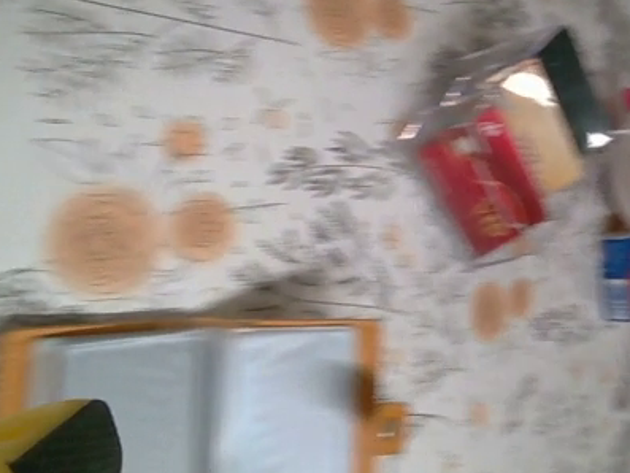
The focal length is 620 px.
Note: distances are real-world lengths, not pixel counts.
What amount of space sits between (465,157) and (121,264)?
0.200 meters

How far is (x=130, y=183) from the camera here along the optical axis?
25.3 centimetres

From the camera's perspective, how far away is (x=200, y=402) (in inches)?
10.23

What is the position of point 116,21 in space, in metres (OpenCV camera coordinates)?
(-0.078, -0.085, 0.248)

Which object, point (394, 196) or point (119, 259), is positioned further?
point (394, 196)

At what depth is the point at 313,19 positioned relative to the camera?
0.313 metres

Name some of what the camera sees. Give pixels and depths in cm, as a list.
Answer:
- holder (481, 184): 36.2 cm

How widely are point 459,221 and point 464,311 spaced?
0.062m

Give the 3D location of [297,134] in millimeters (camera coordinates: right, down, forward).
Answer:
(-8, -51, 306)

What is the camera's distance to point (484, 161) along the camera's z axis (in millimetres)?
354

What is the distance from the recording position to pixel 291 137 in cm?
30.4

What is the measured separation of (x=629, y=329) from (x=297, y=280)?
40.4 cm

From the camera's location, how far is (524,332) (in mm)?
441

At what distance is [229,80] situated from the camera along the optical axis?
0.281m

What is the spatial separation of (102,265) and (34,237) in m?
0.027

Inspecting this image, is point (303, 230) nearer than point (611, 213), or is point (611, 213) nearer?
point (303, 230)

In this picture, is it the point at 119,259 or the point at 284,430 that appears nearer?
the point at 119,259

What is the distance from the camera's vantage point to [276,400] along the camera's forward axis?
27.7cm
